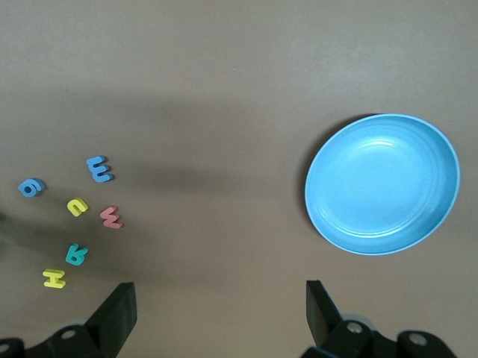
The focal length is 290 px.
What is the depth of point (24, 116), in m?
0.400
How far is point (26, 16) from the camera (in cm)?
36.0
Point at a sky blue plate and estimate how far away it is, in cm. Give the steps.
Pixel: (382, 182)
Edges: (305, 184), (458, 184)
Size in pixels = 458 - 305 = 153 px
Real size: about 19.6 cm
Depth = focal length * real size / size in pixels = 290 * 19.6 / 153 = 37.2 cm
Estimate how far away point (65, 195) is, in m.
0.434
